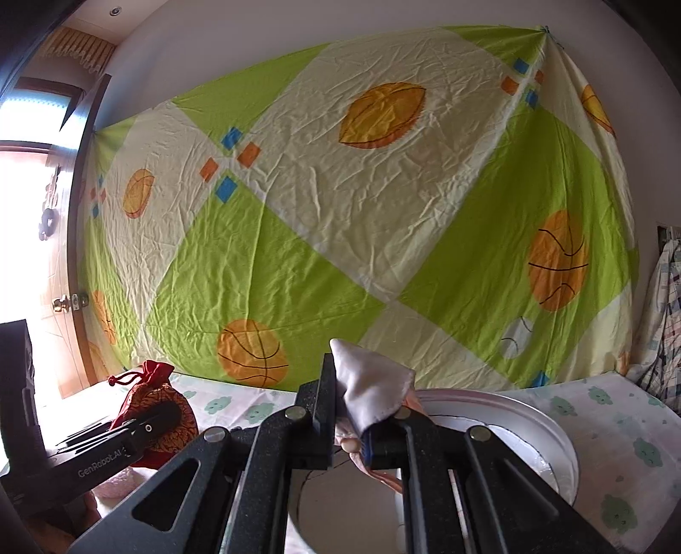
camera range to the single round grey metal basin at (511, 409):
0.243 metres
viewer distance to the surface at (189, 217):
0.418 metres
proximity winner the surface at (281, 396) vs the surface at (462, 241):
The surface at (462, 241)
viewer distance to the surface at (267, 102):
0.359 metres
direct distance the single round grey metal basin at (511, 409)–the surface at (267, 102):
0.596 metres
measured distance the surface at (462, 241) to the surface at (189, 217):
0.474 metres
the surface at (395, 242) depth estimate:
0.360 metres
